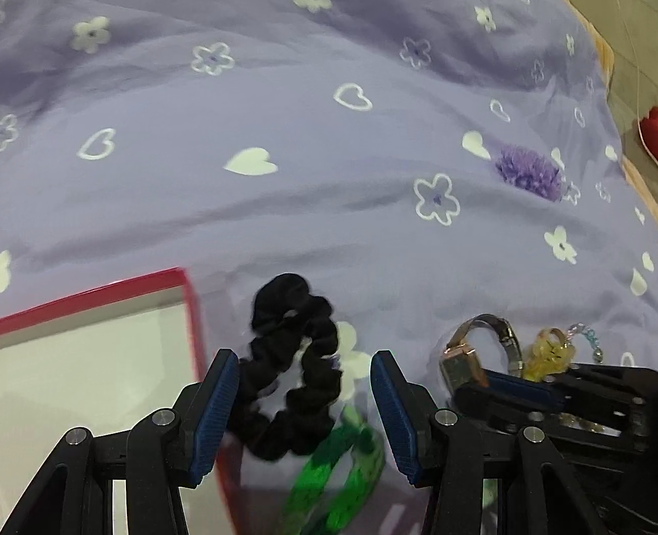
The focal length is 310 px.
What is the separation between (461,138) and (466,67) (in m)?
0.14

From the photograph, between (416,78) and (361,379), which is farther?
(416,78)

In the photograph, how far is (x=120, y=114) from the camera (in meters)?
0.22

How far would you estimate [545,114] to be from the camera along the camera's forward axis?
388 millimetres

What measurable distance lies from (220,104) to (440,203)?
8.18 inches

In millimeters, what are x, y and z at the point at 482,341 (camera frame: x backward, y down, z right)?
(-181, 46, 99)

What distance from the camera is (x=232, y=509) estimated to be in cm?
9.8

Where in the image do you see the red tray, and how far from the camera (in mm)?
(81, 299), 141 mm

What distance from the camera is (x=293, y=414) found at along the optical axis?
0.440ft

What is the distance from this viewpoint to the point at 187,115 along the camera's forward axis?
0.23m

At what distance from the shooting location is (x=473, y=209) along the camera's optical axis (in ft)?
0.78

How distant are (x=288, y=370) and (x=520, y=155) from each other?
30.5 cm

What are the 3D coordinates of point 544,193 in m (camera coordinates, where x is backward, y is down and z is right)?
(-0.256, -0.076, 0.218)

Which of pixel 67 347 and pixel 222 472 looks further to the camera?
pixel 67 347

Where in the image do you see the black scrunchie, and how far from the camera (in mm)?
[294,366], 159 mm

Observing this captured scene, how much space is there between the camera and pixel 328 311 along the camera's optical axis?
0.16 metres

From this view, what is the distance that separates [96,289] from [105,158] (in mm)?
129

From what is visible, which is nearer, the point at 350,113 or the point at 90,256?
the point at 90,256

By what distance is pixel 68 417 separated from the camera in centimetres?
12.1
